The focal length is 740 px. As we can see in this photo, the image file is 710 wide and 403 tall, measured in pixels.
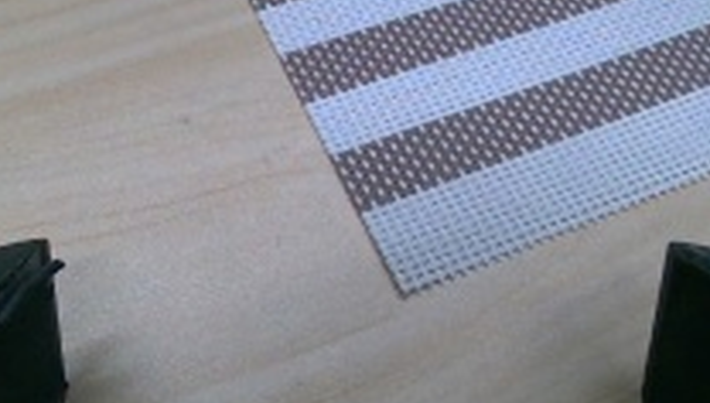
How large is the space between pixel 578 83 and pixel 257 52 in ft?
0.182

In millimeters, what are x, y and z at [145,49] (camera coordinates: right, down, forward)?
(-37, -27, 130)

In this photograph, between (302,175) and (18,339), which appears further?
(302,175)

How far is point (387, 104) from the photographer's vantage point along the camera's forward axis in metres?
0.127

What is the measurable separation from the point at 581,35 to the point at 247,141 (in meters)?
0.063

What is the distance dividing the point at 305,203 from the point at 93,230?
33 millimetres

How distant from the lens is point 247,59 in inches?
5.13

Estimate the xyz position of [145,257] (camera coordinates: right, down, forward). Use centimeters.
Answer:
(-3.2, 0.8, 10.9)

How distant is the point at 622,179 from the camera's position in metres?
0.122

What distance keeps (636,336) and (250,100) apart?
71 mm

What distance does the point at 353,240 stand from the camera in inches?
4.45

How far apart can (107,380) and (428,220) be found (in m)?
0.053

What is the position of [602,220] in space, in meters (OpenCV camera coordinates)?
(0.038, 0.003, 0.118)

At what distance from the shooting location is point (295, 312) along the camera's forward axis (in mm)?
106

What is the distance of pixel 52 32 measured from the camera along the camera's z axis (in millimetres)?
131

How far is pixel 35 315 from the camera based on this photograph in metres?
0.080

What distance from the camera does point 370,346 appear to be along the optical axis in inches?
4.12

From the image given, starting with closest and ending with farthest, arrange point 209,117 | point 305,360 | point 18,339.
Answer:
1. point 18,339
2. point 305,360
3. point 209,117

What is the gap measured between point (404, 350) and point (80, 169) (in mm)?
59

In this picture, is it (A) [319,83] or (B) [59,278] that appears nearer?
(B) [59,278]

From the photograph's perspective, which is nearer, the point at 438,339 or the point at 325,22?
the point at 438,339

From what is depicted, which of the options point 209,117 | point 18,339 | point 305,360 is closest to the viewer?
point 18,339

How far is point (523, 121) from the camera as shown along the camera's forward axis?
0.416 ft
